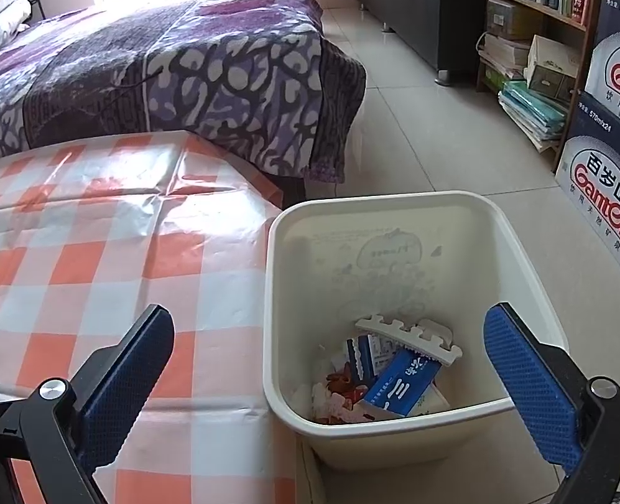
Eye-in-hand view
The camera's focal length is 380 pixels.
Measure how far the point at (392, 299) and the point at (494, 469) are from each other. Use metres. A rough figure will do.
Looks like 0.27 meters.
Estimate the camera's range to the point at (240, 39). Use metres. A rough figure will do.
About 0.51 meters.
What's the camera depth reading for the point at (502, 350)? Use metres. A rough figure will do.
The camera is 0.09 meters from the point at (502, 350).
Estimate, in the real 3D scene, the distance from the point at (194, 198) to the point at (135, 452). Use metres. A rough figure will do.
About 0.26 meters.
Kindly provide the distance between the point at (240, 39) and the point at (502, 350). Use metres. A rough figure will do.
0.56 meters or so.
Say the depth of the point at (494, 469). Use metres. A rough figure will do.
Close to 0.40 meters.
